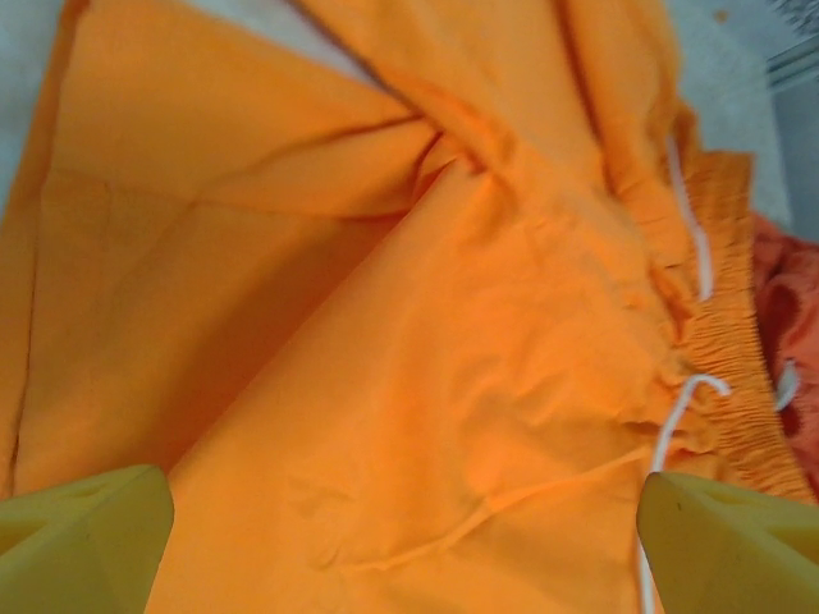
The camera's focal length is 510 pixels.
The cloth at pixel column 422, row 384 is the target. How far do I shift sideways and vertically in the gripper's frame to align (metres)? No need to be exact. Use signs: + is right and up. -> [0.01, -0.06]
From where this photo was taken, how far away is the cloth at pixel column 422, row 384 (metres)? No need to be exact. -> 0.24
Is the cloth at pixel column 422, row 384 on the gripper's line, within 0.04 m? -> No
